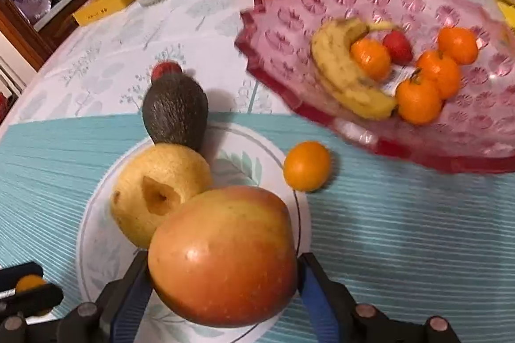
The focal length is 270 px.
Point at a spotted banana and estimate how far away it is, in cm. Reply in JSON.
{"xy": [346, 72], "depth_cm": 16.7}
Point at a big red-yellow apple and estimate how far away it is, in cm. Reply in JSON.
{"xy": [222, 257], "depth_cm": 9.3}
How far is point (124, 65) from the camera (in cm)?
35.4
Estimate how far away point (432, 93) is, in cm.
15.0
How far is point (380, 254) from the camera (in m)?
0.149
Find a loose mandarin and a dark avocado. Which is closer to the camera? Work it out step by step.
Loose mandarin: pixel (308, 165), depth: about 16.5 cm
Dark avocado: pixel (176, 113), depth: about 19.8 cm
Compare the depths: 16.5 < 19.8
Answer: loose mandarin
